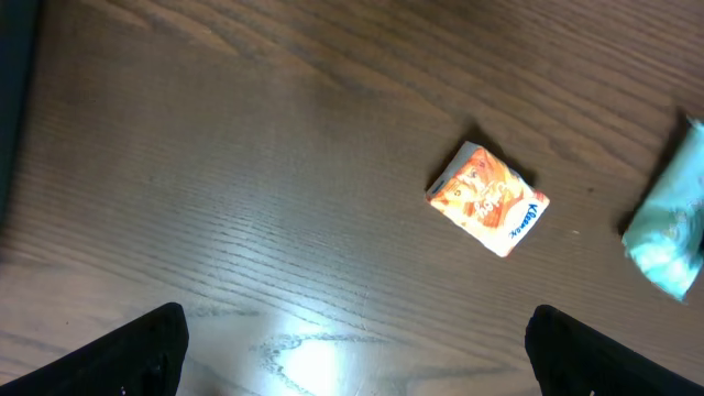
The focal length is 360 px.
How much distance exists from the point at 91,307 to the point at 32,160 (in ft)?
0.379

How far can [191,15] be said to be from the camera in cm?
24.2

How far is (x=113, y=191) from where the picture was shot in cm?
25.7

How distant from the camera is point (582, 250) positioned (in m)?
0.292

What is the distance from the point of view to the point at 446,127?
10.52 inches

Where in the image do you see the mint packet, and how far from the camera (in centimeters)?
[671, 227], 27.9 centimeters

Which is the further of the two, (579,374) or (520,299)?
(520,299)

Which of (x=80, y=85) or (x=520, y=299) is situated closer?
(x=80, y=85)

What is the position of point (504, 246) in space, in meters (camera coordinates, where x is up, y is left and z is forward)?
(-0.035, -0.109, 0.259)

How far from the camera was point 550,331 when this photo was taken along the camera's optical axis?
8.4cm

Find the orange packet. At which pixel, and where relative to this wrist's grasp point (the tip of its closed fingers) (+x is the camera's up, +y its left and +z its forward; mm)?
[487,198], offset (34, -93, 152)

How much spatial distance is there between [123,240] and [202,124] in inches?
4.15

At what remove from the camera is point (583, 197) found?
0.285 meters

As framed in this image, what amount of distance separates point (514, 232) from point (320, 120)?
0.528 ft

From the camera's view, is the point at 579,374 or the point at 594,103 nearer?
the point at 579,374

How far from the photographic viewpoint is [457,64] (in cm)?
26.0

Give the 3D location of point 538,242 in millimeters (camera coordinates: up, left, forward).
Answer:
(-35, -149, 288)

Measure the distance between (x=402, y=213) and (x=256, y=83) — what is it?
14.3cm

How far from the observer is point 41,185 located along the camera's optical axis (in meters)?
0.252
